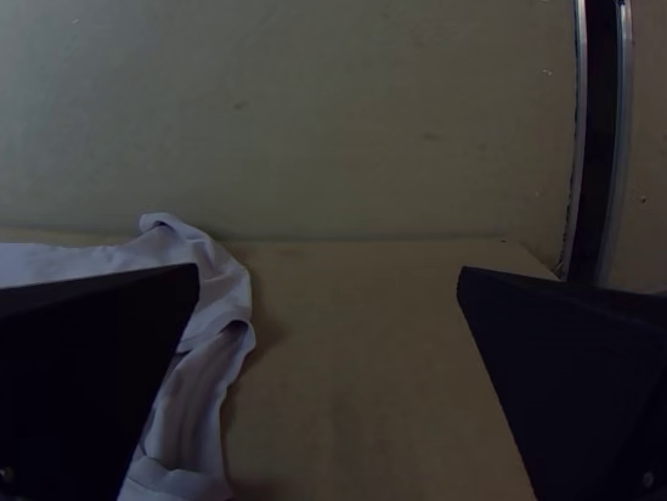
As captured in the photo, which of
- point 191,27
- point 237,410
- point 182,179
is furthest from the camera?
point 182,179

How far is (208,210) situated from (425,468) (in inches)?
18.34

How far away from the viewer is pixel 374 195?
56.9 cm

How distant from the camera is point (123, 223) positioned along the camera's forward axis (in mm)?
589

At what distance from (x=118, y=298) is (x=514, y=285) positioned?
8.1 centimetres

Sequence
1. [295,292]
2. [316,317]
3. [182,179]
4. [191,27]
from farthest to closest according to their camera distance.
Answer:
[182,179], [191,27], [295,292], [316,317]

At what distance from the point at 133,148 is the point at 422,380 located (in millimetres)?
496

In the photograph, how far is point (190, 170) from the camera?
55.9 cm

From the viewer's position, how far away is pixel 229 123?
1.752 feet

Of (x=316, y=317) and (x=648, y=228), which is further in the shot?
(x=648, y=228)

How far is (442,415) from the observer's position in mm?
264

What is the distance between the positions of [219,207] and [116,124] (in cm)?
20.1

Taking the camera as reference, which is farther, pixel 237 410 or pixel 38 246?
pixel 38 246

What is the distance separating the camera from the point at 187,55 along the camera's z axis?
1.636 feet

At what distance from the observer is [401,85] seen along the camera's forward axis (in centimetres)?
51.3

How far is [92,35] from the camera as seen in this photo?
0.48 meters

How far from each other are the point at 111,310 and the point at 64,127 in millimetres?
629

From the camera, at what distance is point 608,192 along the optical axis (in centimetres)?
56.2

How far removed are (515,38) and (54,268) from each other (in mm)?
686

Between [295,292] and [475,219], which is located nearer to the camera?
[295,292]

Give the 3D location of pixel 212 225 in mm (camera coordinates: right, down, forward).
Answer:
(-175, -33, 588)

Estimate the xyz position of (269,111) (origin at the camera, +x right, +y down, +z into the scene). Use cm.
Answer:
(-8.6, -18.3, 52.7)

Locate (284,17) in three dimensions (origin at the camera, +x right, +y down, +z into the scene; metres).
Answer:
(-0.064, -0.300, 0.480)
